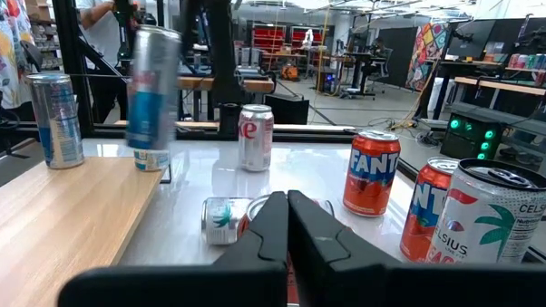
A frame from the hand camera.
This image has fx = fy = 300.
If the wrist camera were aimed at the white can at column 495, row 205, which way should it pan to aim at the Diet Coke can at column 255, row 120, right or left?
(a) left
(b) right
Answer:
(a)
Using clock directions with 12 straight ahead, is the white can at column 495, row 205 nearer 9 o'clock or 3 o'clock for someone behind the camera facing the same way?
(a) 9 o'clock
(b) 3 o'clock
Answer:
(b)
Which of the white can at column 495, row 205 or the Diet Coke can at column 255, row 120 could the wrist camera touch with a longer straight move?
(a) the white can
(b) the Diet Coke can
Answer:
(b)
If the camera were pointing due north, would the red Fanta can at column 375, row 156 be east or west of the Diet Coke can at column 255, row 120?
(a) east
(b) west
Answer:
(a)
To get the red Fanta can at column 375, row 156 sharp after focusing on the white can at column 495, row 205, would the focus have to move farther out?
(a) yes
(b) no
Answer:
(a)
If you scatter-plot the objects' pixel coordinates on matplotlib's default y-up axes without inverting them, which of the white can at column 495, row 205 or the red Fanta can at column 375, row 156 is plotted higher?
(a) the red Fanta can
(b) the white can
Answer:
(b)
